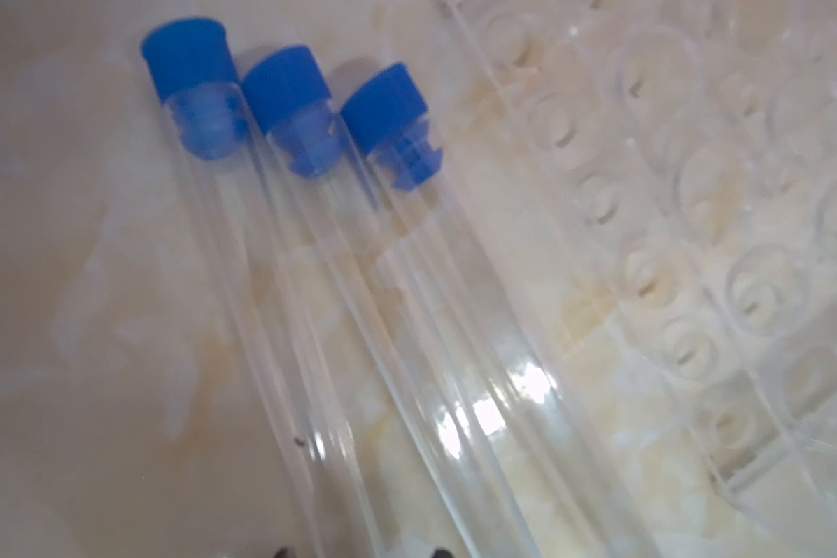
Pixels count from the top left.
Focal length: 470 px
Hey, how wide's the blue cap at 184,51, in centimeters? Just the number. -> 1.6
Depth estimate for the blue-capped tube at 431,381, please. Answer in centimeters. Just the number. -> 10.9
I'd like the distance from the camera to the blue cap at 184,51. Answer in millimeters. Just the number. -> 89
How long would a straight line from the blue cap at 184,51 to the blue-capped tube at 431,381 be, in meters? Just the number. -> 0.081
